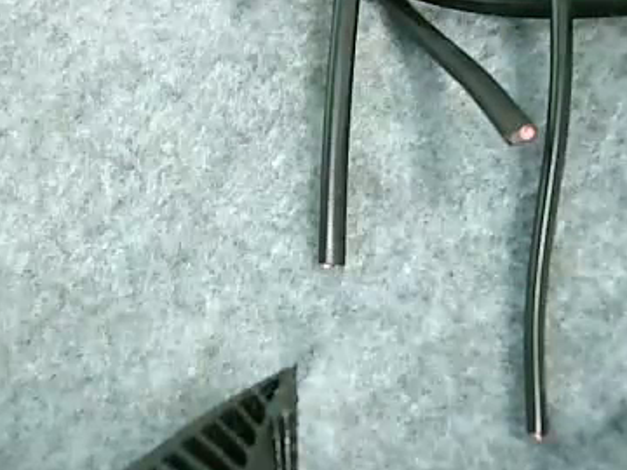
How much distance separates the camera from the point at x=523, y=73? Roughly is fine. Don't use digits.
one hundred forty-eight millimetres
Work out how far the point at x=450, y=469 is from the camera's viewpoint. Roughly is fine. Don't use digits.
one hundred thirty millimetres
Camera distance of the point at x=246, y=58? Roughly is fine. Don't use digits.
one hundred seventy-one millimetres
